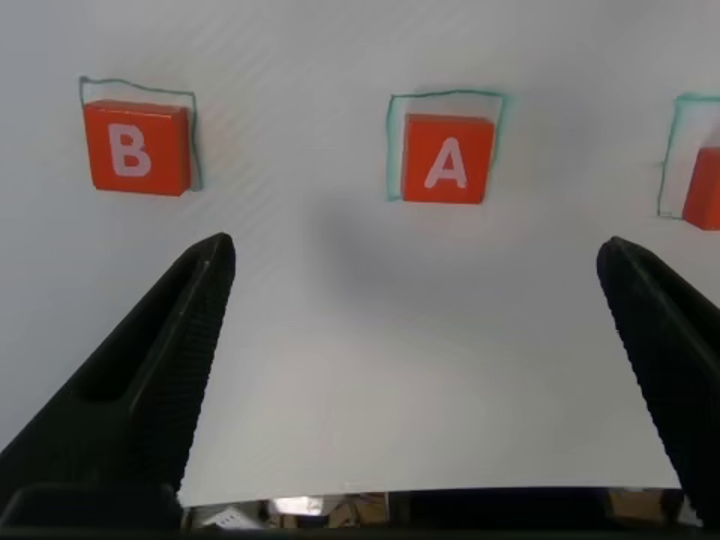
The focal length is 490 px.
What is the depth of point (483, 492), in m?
0.28
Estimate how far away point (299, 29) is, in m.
0.16
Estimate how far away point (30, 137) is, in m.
0.17
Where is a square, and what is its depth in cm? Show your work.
Pixel: (449, 141)
Edges: (446, 201), (450, 116)
Span in the image = √((450 - 446)² + (201 - 116)²) = 85 px
Physical span ≈ 3.0 cm
Distance from the camera = focal length · physical span / span in the image = 490 · 3.0 / 85 = 17.3 cm
